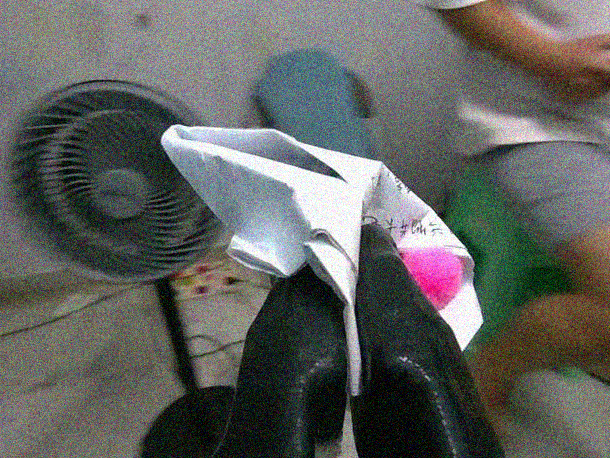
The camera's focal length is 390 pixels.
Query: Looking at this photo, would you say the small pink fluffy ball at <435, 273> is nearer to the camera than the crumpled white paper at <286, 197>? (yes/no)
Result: No.
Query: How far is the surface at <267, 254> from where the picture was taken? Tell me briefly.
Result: Roughly 74 mm from the viewpoint.
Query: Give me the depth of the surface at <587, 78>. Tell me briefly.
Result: Depth: 580 mm.
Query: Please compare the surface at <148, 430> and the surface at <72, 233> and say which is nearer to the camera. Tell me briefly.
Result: Closer: the surface at <72, 233>
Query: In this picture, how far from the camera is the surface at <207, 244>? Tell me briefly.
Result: Maybe 516 mm.
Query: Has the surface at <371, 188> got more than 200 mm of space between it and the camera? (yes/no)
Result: No.
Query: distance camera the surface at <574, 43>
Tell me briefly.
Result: Roughly 591 mm from the viewpoint.
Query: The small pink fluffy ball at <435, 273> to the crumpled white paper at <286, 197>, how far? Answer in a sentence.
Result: That's roughly 50 mm.
